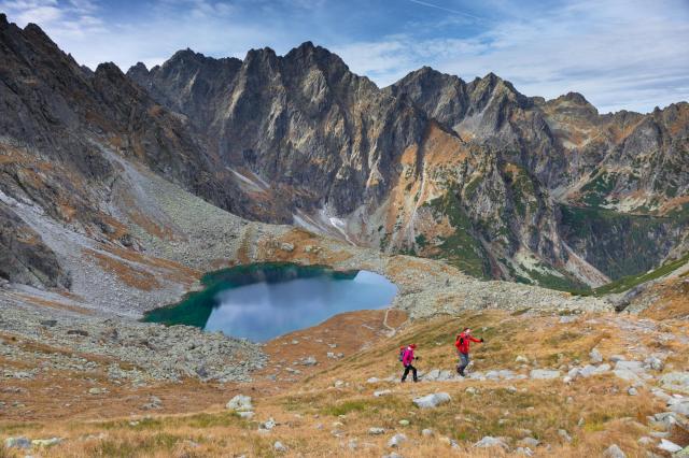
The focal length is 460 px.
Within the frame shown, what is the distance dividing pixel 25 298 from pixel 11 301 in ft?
16.7

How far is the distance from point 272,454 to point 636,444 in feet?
38.3

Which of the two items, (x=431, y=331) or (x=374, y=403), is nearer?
(x=374, y=403)

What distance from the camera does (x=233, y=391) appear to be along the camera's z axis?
46.0m

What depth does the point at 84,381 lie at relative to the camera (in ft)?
128

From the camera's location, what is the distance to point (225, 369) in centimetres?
5997

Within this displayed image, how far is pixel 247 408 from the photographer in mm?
27594

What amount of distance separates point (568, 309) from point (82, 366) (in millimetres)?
48812

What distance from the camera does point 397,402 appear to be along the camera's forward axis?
23.0 meters

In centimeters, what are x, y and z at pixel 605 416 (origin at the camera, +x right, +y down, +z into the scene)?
(1006, 724, 1762)

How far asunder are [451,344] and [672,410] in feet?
88.3

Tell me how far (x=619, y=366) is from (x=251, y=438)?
64.5ft

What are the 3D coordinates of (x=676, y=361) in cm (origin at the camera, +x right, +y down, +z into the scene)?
(1722, 689, 2372)

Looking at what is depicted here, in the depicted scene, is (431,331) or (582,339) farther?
(431,331)

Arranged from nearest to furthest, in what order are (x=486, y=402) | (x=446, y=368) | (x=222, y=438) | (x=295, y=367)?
(x=222, y=438), (x=486, y=402), (x=446, y=368), (x=295, y=367)

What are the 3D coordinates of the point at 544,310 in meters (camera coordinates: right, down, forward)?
(21.52, 8.76, 49.31)

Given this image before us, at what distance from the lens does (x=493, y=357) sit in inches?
1289

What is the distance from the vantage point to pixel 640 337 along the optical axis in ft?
96.2

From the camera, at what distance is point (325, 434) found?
1834 centimetres

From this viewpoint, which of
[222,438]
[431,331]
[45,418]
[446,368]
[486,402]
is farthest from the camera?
[431,331]

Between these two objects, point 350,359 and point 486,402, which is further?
point 350,359

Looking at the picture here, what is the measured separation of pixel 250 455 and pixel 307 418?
7242 millimetres

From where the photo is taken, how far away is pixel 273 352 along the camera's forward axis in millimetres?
72812
